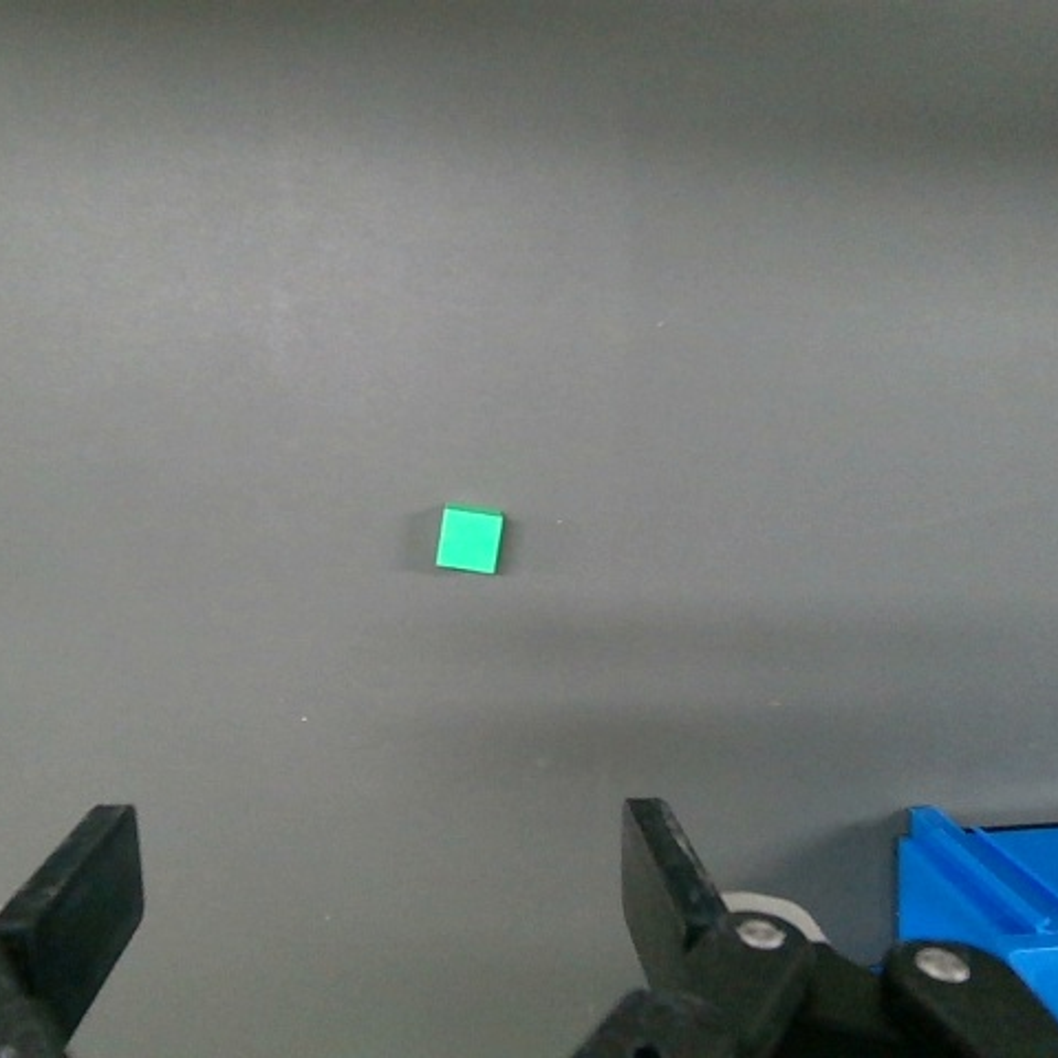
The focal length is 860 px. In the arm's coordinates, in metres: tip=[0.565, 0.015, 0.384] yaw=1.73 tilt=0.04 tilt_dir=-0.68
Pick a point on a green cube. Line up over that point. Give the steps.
Green cube: at (470, 541)
Spot straight below the gripper: (440, 570)
Error right in the image ≈ 0.019 m
Error up in the image ≈ 0.018 m
Image right, in the arm's axes = (cos(yaw), sin(yaw)) = (cos(1.73), sin(1.73)) = (-0.159, 0.987)
Image up, in the arm's axes = (-sin(yaw), cos(yaw)) = (-0.987, -0.159)
Move = error right × image right + error up × image up = 0.019 × (-0.159, 0.987) + 0.018 × (-0.987, -0.159) = (-0.021, 0.016) m
New position = tip + move = (0.565, 0.015) + (-0.021, 0.016) = (0.544, 0.031) m
Distance to move = √((-0.021)² + 0.016²) = 0.026 m
Lined up to begin with (within 0.02 m)? 0.026 ≥ 0.02, so no
